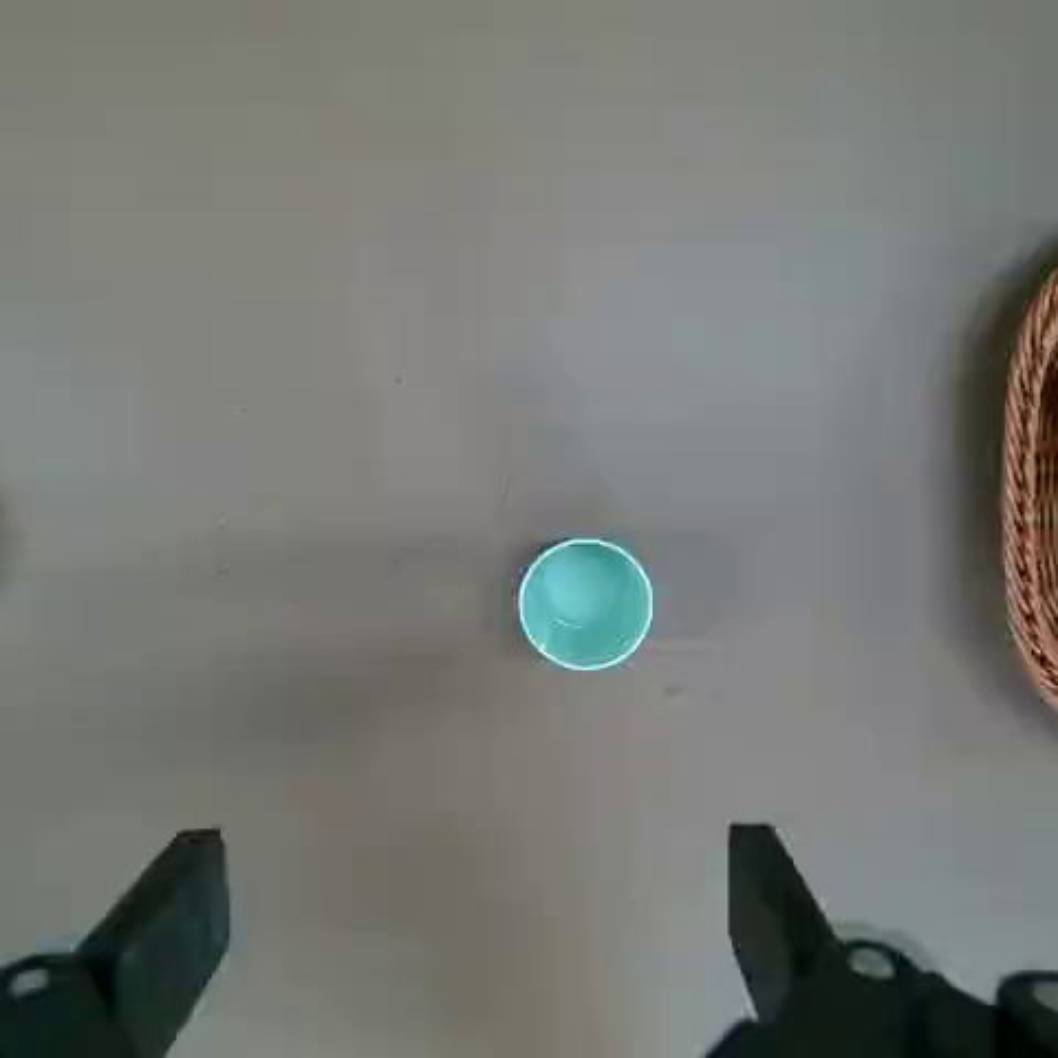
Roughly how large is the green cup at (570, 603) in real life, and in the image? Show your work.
Real size ~ 8.2 cm
Opposite edges: (519, 603), (651, 603)
Size in the image = 651 - 519 = 132 px
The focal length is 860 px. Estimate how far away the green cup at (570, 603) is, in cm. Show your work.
Distance = focal length * real size / size in the image = 860 * 8.2 / 132 = 53.4 cm
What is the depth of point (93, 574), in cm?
58.2
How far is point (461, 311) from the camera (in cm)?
55.6
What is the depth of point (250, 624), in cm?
58.5
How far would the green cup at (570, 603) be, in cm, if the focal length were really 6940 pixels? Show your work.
Distance = focal length * real size / size in the image = 6940 * 8.2 / 132 = 431.1 cm
